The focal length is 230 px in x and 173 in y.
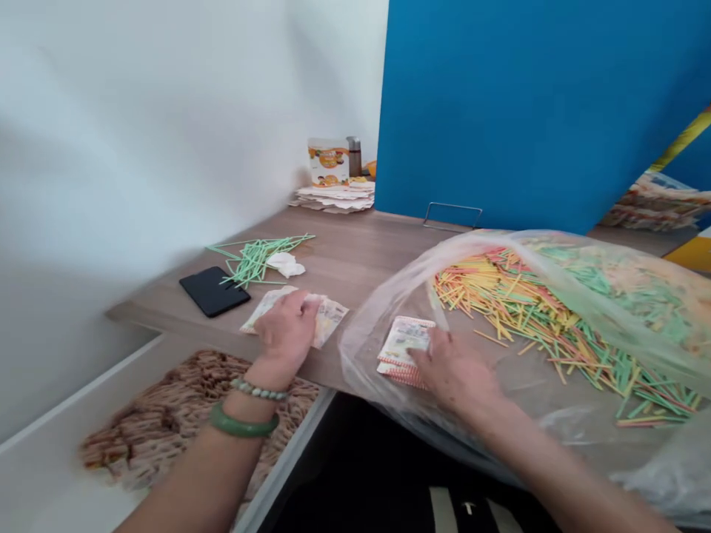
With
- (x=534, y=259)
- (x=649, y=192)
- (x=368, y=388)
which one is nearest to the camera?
(x=368, y=388)

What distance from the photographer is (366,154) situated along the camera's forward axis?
1007 millimetres

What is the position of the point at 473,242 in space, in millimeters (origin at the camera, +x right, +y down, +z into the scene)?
(239, -64, 441)

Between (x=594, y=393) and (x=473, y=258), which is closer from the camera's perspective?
(x=594, y=393)

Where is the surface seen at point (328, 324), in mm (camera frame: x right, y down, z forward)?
(-44, 133, 412)

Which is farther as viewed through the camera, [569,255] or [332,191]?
[332,191]

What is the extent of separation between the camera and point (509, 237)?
427 mm

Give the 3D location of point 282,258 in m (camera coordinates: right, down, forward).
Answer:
(-0.163, -0.024, 0.553)

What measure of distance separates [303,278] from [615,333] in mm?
528

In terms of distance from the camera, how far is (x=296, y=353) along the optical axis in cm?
31.6

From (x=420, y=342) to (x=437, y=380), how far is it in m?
0.11

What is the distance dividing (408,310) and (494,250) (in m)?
0.25

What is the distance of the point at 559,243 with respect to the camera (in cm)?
47.3

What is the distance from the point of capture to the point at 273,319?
1.085 ft

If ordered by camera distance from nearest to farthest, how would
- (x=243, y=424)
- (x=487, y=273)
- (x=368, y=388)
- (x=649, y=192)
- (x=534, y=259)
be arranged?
(x=243, y=424), (x=368, y=388), (x=534, y=259), (x=487, y=273), (x=649, y=192)

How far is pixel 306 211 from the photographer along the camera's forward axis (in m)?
0.80

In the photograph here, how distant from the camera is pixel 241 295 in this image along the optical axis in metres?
0.49

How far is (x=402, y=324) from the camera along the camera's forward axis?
0.39 metres

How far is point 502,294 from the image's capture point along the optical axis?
406 mm

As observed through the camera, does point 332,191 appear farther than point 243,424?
Yes

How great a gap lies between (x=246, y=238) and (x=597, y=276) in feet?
2.65

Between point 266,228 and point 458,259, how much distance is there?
555 mm

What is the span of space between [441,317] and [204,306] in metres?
0.44
